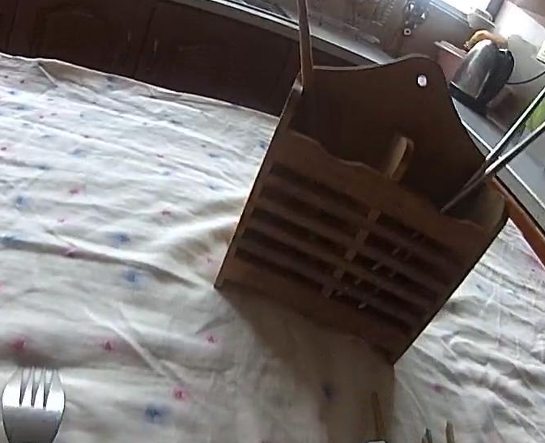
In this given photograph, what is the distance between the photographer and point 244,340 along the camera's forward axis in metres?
0.292

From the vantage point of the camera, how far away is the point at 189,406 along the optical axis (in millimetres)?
236

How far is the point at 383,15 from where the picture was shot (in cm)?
158.2

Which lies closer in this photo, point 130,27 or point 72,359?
point 72,359

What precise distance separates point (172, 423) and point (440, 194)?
23.0 cm

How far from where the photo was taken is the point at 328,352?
31.5 cm

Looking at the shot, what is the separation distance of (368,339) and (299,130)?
0.484 feet

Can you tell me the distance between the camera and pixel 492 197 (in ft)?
0.984

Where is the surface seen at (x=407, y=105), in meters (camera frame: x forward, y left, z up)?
(0.320, -0.090, 0.079)

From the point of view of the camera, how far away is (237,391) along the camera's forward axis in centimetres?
25.7

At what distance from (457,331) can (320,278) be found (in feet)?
0.574

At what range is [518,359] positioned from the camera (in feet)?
1.383

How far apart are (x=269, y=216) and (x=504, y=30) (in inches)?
80.48

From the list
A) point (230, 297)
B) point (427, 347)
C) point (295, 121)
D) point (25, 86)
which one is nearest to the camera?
point (295, 121)

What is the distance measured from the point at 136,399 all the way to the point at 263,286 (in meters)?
0.124

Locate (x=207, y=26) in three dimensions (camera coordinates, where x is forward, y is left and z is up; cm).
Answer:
(119.4, 14.6, 49.8)

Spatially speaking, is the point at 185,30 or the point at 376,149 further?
the point at 185,30

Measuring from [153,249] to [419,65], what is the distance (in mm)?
216

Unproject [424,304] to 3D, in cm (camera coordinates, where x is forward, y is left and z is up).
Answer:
(31.4, -10.0, -5.1)

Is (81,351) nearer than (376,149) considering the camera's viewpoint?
Yes

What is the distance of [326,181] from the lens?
0.286 metres

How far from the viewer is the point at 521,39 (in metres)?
1.757

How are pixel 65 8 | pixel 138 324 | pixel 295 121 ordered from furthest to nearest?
pixel 65 8 > pixel 295 121 > pixel 138 324
